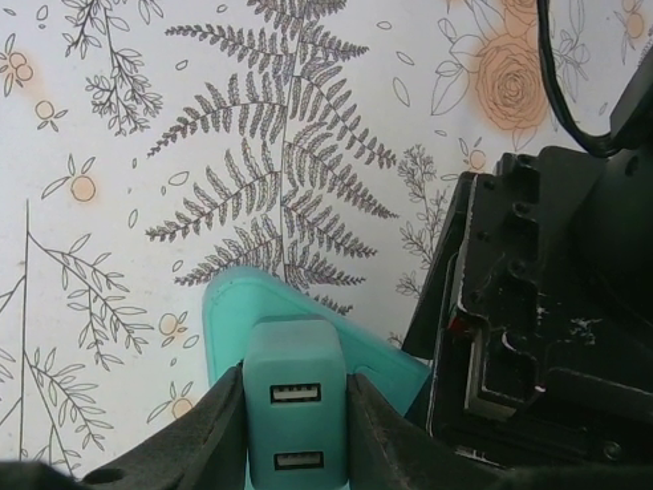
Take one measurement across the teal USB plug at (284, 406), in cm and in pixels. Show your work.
Actual span ≈ 2.1 cm
Edges: (247, 407), (344, 406)
Span in pixels = sqrt((344 - 247)^2 + (407 - 406)^2) = 97 px
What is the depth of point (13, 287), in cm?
17.9
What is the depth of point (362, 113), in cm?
21.2
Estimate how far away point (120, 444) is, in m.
0.198
